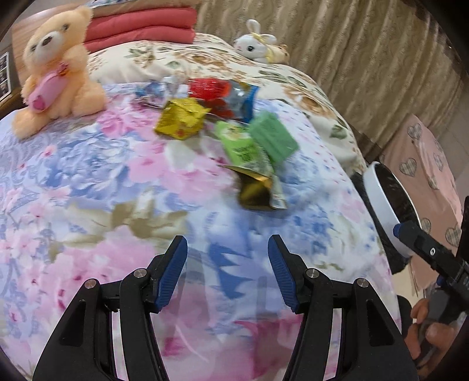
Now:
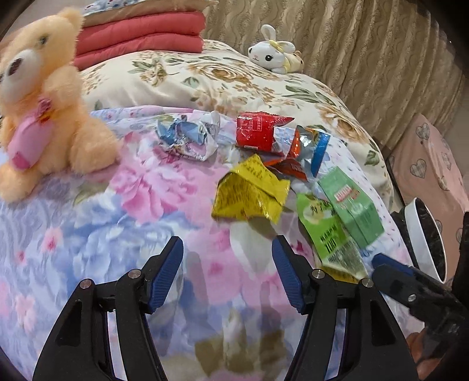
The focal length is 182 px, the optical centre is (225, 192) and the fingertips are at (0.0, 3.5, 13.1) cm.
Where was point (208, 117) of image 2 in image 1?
[169, 79]
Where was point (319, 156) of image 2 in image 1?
[250, 101]
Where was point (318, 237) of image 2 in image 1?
[232, 148]
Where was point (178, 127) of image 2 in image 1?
[149, 88]
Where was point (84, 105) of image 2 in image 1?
[87, 73]
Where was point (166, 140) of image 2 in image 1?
[139, 95]
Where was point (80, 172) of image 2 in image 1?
[78, 114]
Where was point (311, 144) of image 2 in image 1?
[245, 94]
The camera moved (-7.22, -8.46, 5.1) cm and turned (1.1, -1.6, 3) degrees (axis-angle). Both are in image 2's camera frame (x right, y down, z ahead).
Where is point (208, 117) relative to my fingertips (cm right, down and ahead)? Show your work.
Match in image 1: (169, 79)
Lens distortion: too large to triangulate
Depth by eye ≈ 18.4 cm
Right of the camera ≈ -1.9 cm
Down from the camera ≈ -8.2 cm
From the fingertips = (right, down, depth) - fingertips = (-1.9, -8.2, 18.4) - (0.0, 3.5, 13.1) = (-1.9, -11.7, 5.3) cm
Would closing now pinch that exact spot? no
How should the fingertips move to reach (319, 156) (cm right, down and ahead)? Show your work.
Match in image 1: (250, 101)
Lens distortion: too large to triangulate
Depth by eye ≈ 18.1 cm
Right of the camera ≈ 10.6 cm
Down from the camera ≈ -4.1 cm
From the fingertips = (right, down, depth) - fingertips = (10.6, -4.1, 18.1) - (0.0, 3.5, 13.1) = (10.6, -7.6, 5.0) cm
Would closing now pinch that exact spot? no
